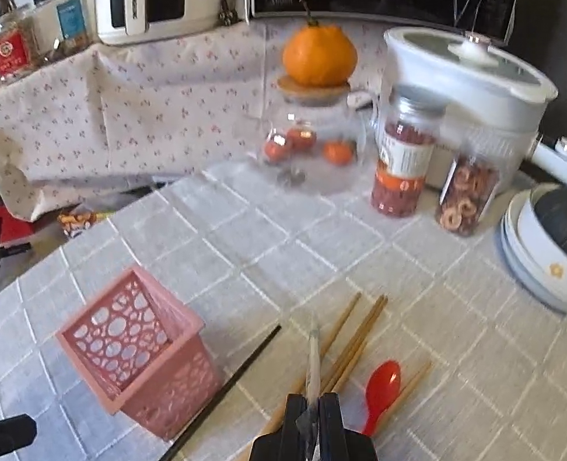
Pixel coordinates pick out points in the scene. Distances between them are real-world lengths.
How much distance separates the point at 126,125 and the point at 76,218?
20.1 centimetres

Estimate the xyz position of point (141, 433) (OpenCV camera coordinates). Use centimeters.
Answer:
(-12.0, 15.5, 24.0)

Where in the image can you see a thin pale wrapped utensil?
[313,362]

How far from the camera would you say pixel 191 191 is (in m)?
0.451

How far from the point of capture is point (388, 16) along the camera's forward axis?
1.678ft

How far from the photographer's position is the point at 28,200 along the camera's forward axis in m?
0.641

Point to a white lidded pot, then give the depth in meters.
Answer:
[469, 88], 0.330 meters

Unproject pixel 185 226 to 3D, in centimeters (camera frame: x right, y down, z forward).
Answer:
(-11.2, -0.7, 40.4)

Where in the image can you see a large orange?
(319, 54)

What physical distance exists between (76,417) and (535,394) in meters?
0.420

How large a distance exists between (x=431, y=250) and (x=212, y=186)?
0.907ft

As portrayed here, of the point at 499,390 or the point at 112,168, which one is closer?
the point at 499,390

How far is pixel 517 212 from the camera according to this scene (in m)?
0.361

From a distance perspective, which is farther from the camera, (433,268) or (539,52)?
(539,52)

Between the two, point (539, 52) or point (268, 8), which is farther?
point (539, 52)

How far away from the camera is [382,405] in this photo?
0.246 meters

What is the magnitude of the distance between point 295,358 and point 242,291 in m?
0.086

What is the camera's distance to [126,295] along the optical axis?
232mm

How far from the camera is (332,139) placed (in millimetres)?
471

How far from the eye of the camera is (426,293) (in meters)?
0.331
